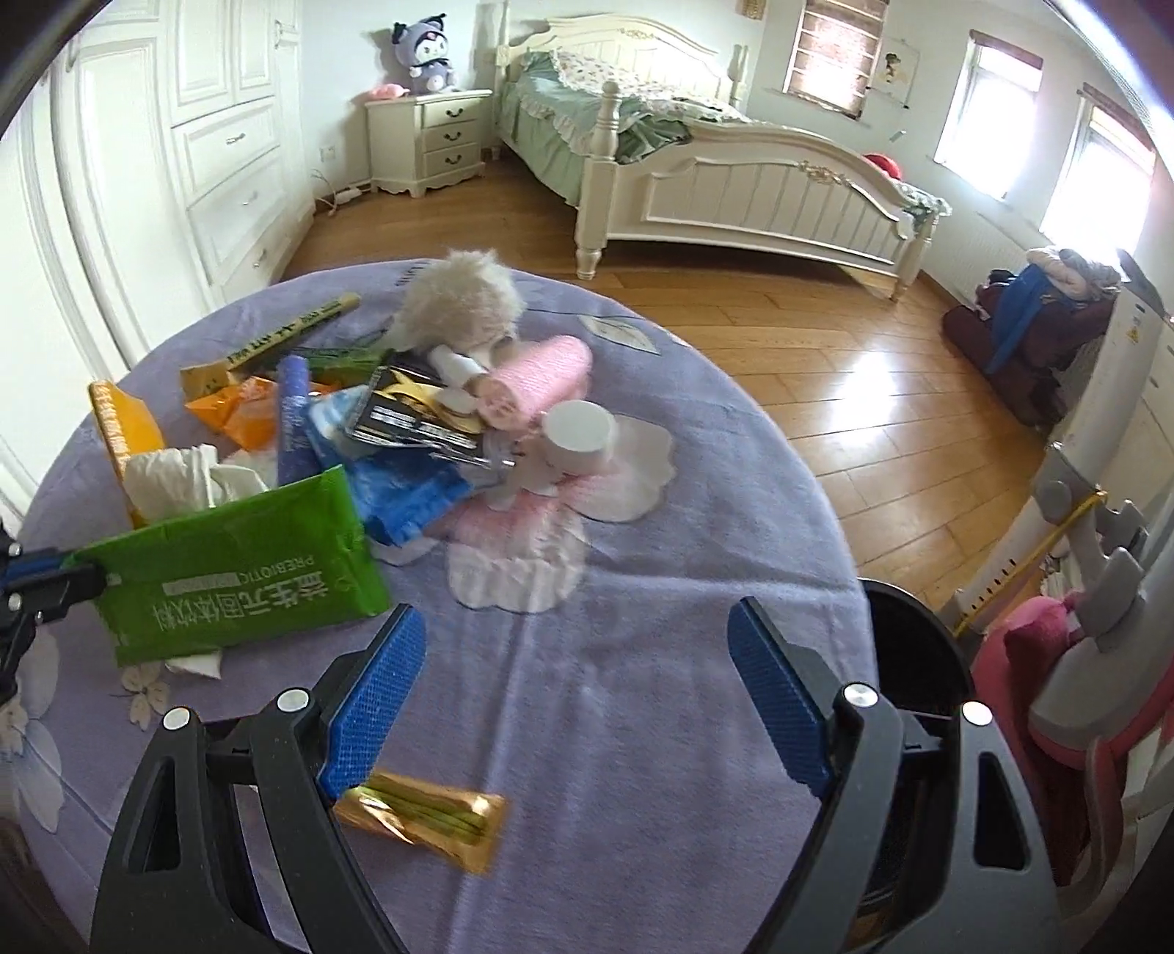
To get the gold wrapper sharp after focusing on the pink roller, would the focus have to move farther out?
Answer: no
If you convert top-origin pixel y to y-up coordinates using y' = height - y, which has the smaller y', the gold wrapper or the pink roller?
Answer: the gold wrapper
